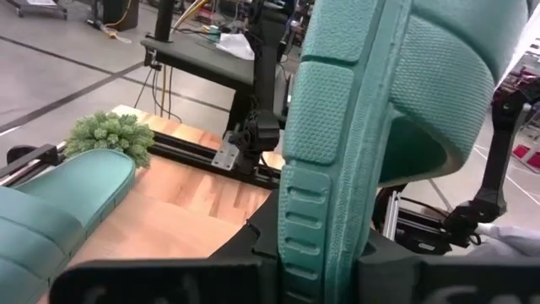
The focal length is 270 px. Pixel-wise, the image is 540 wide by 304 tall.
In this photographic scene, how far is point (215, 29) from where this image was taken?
111.8 cm

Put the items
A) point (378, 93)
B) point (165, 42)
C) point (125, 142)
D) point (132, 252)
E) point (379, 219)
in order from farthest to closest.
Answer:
point (165, 42) > point (379, 219) > point (125, 142) > point (132, 252) > point (378, 93)

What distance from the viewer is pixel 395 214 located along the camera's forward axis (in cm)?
66.5

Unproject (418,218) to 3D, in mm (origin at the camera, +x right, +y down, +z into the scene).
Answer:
(420, 183, 779)

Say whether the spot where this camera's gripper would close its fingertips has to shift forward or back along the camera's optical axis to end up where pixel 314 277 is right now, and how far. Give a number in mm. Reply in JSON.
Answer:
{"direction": "back", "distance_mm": 48}

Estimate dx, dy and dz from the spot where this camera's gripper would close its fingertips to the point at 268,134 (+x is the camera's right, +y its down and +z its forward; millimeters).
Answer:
(-18, -62, 490)

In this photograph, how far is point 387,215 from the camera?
2.189ft

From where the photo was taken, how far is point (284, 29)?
58.1 centimetres

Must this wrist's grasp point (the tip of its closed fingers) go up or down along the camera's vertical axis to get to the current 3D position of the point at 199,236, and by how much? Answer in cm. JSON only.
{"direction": "down", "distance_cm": 8.6}

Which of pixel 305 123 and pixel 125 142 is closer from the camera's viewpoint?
pixel 305 123

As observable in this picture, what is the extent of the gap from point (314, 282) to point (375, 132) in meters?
0.037

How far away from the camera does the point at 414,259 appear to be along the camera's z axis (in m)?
0.036

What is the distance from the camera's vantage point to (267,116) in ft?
1.994

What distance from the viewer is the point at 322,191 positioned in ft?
0.200

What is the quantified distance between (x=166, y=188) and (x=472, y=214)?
78.7 cm

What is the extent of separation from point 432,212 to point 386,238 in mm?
902

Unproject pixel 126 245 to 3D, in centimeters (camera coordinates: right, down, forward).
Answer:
(-16.5, 10.3, 30.7)

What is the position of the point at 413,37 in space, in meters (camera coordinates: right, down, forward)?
(0.032, -0.026, 0.061)

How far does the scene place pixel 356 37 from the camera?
0.199 ft

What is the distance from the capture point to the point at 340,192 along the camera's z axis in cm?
6.0

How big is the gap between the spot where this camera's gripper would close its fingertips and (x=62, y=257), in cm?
25.0

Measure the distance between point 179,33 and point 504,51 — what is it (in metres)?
1.178

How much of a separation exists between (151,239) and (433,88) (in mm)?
339

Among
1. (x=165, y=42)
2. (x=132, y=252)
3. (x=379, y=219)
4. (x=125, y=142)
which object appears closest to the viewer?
(x=132, y=252)

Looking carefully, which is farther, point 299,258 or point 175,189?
point 175,189

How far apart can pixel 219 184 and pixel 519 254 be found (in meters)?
1.052

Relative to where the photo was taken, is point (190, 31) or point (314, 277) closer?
point (314, 277)
